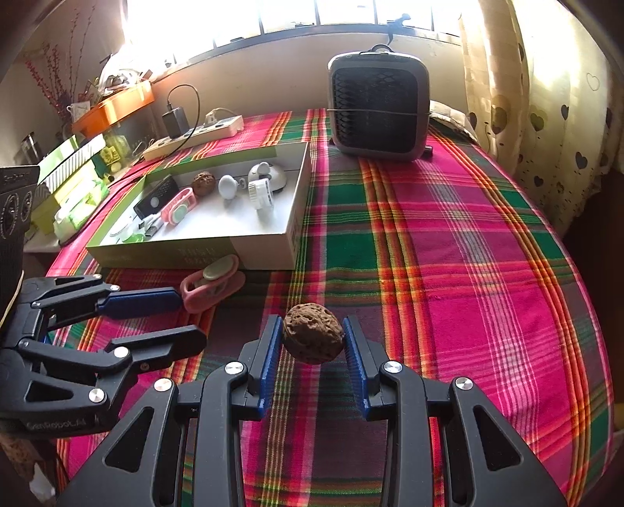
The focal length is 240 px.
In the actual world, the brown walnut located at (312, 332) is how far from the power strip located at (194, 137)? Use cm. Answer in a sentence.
The distance from the brown walnut located at (312, 332) to the power strip located at (194, 137) is 48 cm.
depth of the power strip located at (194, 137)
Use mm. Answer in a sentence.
Along the camera's viewing axis, the power strip located at (194, 137) is 400 mm out.
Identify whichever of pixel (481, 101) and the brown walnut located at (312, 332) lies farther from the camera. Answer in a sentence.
Depth comparison of pixel (481, 101) and the brown walnut located at (312, 332): the farther is pixel (481, 101).
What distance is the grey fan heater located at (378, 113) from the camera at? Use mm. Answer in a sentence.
In this image, the depth of the grey fan heater located at (378, 113) is roughly 212 mm.
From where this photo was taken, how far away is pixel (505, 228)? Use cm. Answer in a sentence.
Pixel (505, 228) is at a depth of 17 cm.
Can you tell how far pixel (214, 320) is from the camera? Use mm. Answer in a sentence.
The range from the camera to pixel (214, 320) is 149 mm.
